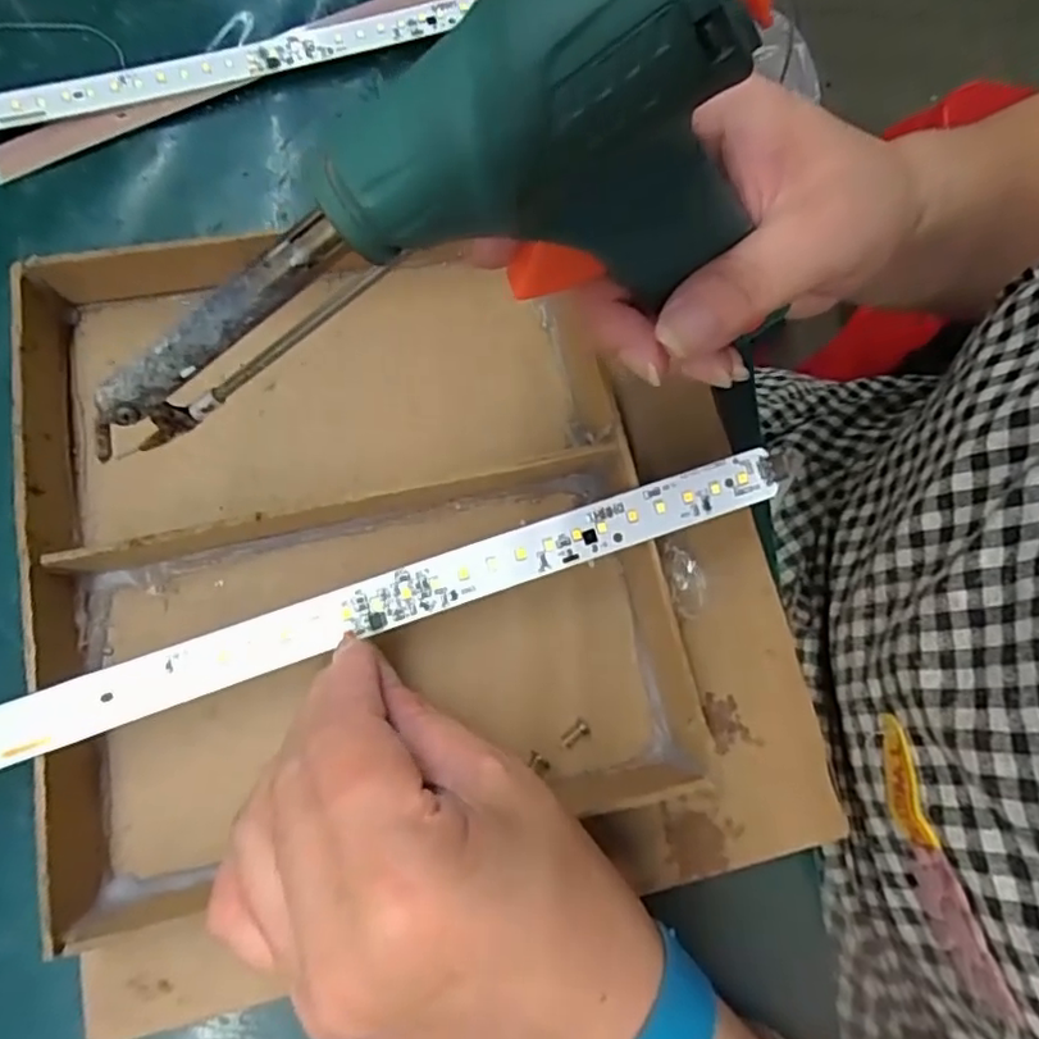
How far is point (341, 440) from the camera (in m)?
0.243
